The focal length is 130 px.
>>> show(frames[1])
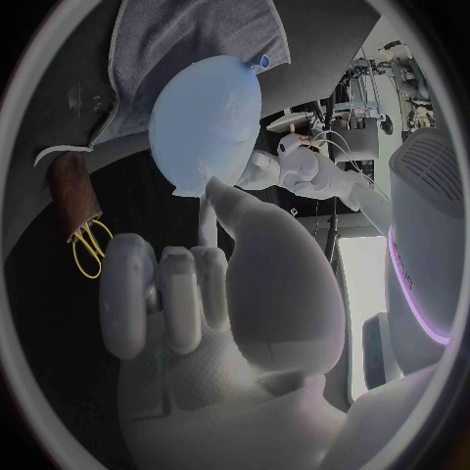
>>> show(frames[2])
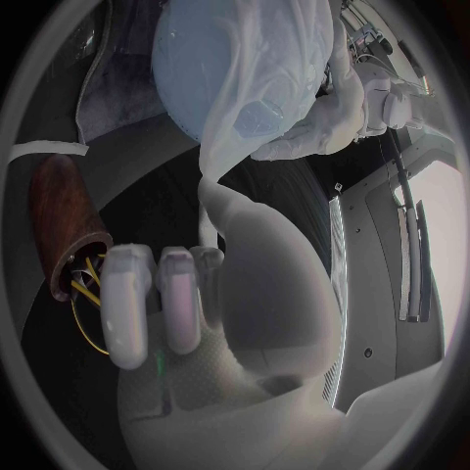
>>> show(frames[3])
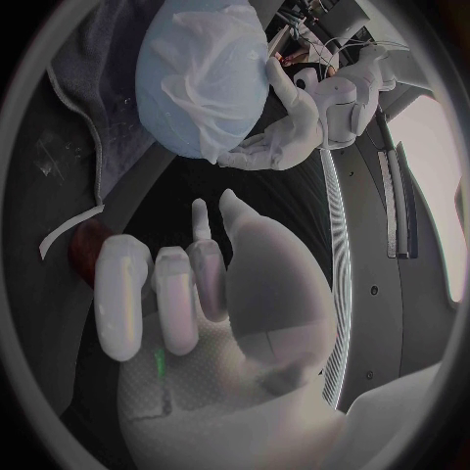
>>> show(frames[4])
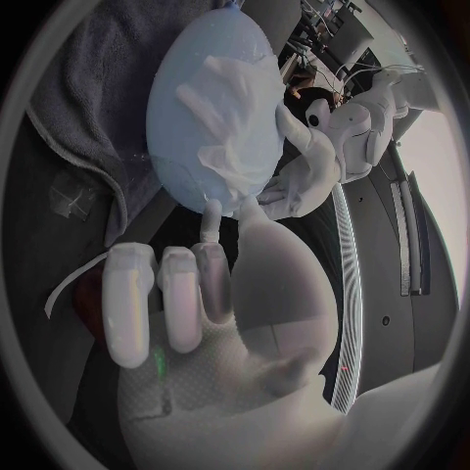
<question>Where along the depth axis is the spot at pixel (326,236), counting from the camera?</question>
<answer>roughly 135.8 cm</answer>
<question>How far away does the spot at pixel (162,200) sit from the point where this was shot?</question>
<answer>roughly 28.1 cm</answer>
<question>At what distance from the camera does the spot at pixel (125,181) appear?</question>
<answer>roughly 14.2 cm</answer>
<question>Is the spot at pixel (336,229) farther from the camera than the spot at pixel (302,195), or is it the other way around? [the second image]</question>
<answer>the spot at pixel (336,229)</answer>
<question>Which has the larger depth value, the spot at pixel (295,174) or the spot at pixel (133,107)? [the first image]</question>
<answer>the spot at pixel (295,174)</answer>
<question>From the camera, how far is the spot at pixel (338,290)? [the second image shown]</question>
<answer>roughly 123.3 cm</answer>
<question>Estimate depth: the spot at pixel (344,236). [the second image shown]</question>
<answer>roughly 154.6 cm</answer>
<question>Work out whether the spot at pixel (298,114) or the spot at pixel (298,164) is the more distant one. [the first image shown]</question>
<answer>the spot at pixel (298,114)</answer>
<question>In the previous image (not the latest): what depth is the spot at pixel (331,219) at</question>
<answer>roughly 151.7 cm</answer>
